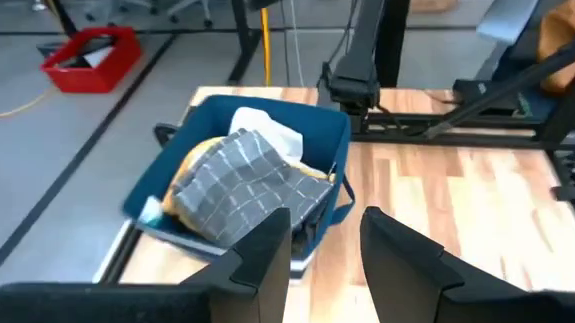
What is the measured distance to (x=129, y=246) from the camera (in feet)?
1.854

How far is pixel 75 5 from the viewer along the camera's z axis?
2997 mm

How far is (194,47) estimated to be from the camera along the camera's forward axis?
2851 millimetres

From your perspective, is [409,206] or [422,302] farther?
[409,206]

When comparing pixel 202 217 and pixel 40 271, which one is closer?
pixel 202 217

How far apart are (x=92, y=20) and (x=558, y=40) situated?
10.975 ft

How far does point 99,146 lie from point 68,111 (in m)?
0.550

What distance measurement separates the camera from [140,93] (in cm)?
246.8

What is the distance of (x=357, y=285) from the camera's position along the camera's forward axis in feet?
1.583

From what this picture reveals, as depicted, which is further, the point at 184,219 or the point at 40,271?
the point at 40,271

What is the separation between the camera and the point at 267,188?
49.9 centimetres

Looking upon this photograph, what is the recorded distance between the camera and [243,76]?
2.429 metres

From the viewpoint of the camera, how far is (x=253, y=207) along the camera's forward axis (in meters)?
0.475

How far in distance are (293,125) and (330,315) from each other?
32.9cm

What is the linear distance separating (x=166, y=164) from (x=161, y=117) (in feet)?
6.084

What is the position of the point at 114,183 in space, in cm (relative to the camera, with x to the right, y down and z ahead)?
(-99.5, 12.7, 185.0)

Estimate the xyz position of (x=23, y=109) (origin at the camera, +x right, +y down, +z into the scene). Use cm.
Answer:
(-201.2, -39.6, 244.5)

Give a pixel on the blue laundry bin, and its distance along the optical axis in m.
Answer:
[326, 143], 0.603 m
